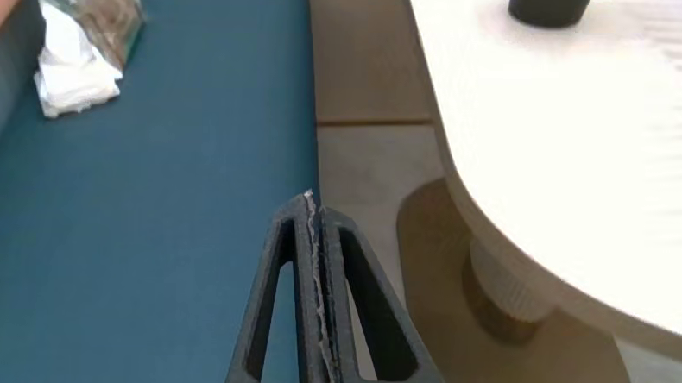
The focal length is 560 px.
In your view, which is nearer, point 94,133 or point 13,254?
point 13,254

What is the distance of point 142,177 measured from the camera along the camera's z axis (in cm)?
78.4

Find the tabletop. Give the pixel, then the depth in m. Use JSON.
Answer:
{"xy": [637, 182], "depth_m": 0.382}

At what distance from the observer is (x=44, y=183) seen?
2.510 feet

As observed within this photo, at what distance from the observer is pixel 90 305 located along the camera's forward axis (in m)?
0.616

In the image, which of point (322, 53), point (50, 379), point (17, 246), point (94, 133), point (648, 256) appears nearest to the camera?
point (648, 256)

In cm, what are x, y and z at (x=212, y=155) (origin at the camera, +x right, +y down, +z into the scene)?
(-19.0, -5.3, 82.4)

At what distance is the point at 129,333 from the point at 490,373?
0.709m

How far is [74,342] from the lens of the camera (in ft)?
1.899

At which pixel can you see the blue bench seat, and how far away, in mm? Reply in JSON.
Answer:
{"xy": [93, 267], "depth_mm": 657}

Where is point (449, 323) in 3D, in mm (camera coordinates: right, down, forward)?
(206, 259, 1133)

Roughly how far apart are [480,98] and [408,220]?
2.940 ft

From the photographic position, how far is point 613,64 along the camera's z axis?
486 millimetres

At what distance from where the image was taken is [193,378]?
0.558 m

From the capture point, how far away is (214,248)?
691mm

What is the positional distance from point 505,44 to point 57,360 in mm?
532

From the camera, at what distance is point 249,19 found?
1132 millimetres

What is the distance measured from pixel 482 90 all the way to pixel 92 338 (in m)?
0.463

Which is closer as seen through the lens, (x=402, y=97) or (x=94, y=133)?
(x=94, y=133)
